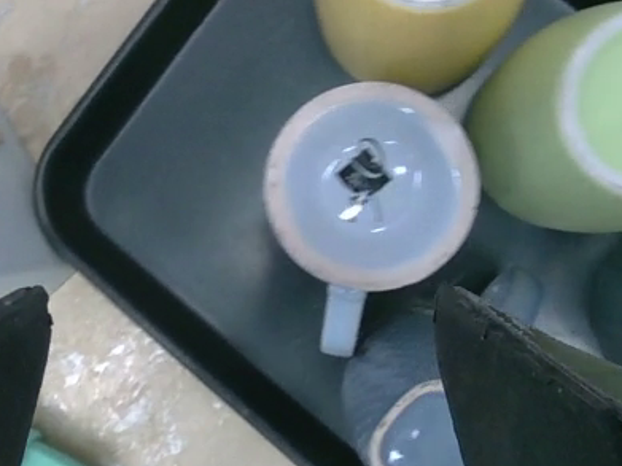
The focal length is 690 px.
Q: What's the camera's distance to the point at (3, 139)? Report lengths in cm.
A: The depth is 31.0 centimeters.
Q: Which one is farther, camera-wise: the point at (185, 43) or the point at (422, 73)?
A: It would be the point at (185, 43).
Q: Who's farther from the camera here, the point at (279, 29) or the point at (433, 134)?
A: I'd go with the point at (279, 29).
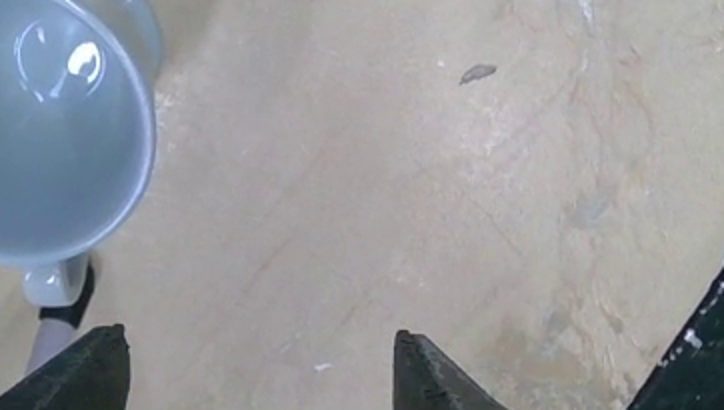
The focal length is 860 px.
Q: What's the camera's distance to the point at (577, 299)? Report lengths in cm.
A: The depth is 38.6 centimeters.
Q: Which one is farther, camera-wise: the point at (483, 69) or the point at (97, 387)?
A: It would be the point at (483, 69).
